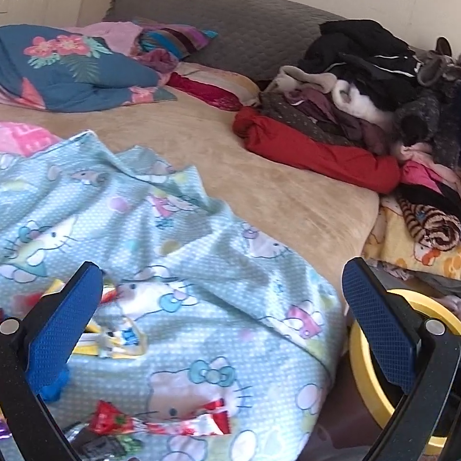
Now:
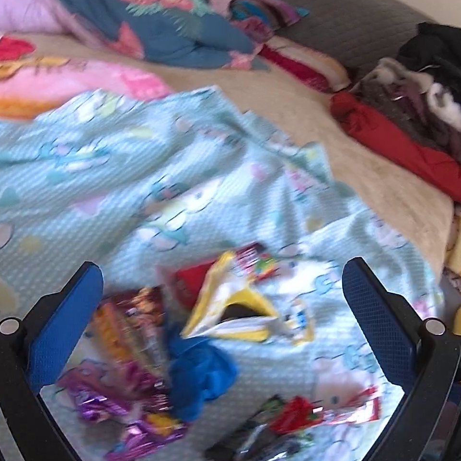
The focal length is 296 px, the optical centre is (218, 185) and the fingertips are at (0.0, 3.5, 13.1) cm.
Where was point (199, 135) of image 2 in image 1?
[63, 180]
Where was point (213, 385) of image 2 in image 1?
[48, 391]
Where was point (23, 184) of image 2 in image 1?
out of view
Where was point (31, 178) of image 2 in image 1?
out of view
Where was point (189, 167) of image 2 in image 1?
[54, 209]
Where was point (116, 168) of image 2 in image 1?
out of view
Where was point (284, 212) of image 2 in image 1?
[141, 239]
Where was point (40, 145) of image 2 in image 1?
out of view
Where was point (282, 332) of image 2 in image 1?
[107, 347]
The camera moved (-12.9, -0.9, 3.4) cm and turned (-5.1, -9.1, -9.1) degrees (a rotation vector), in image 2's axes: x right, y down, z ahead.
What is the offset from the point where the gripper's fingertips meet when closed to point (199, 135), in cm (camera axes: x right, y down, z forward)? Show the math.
Match in image 1: (63, 180)
Lens distortion: too large to triangulate
Depth ≈ 37.8 cm
Right of the camera = (x − centre x) × depth / focal length = (199 − 218) × 37.8 / 296 = -2.4 cm
Down from the camera = (y − centre y) × depth / focal length = (135 − 185) × 37.8 / 296 = -6.4 cm
Offset = (right, down, depth) − fingertips = (-2.4, -6.4, 37.8) − (0.0, 3.5, 13.1) = (-2.4, -9.9, 24.7) cm
Between the fingers? no
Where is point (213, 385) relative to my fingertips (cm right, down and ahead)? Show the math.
Match in image 1: (48, 391)
Lens distortion: too large to triangulate
Depth ≈ 16.0 cm
Right of the camera ≈ -0.3 cm
Down from the camera ≈ 13.0 cm
Offset = (right, down, depth) − fingertips = (-0.3, 13.0, 16.0) − (0.0, 3.5, 13.1) = (-0.3, 9.5, 2.9) cm
Between the fingers? no
